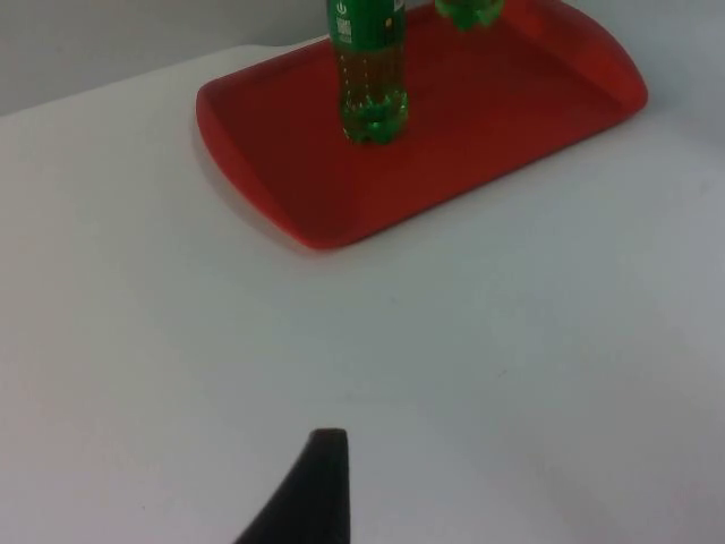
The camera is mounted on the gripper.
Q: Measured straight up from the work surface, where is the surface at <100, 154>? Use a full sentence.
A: Relative to the work surface, the height of the surface at <100, 154> is 0 mm.
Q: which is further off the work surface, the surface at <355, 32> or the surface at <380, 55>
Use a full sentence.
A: The one that's higher is the surface at <355, 32>.
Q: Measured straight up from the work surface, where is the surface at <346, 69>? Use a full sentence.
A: The surface at <346, 69> is 77 mm above the work surface.
